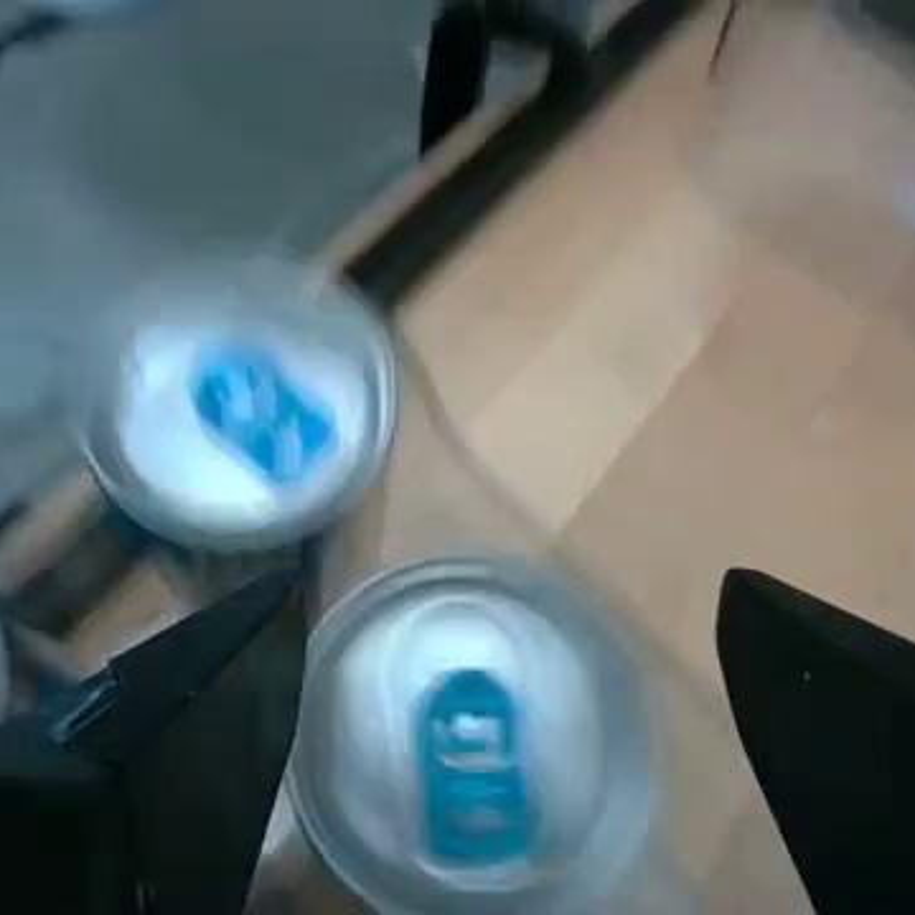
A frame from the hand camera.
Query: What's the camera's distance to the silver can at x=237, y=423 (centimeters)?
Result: about 12.7 cm
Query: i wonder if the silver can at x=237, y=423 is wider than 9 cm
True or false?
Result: false
